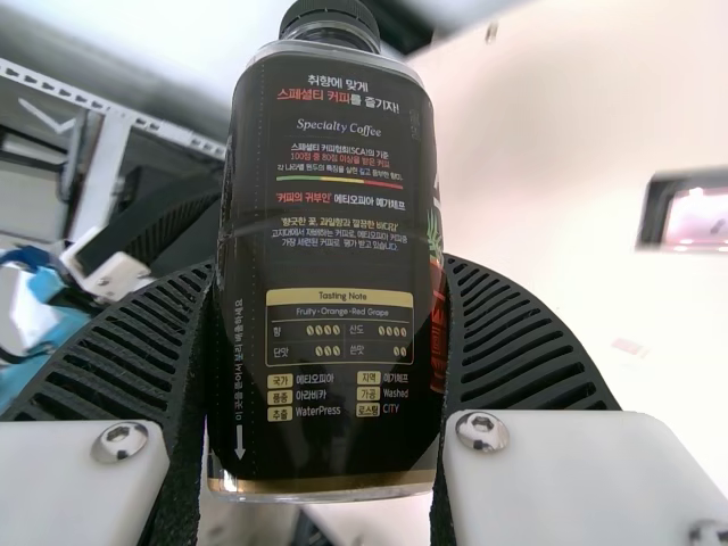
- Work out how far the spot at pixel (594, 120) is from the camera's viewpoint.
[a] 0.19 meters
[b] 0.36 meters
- b
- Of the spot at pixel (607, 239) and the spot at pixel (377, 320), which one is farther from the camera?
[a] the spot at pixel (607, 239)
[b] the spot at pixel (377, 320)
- a
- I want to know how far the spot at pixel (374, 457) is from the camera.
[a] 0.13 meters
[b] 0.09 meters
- b
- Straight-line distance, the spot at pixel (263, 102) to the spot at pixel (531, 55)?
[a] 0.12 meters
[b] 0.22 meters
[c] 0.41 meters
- c
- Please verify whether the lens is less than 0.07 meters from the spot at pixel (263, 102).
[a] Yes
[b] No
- b
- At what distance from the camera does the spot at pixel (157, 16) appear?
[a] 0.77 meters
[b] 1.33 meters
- a
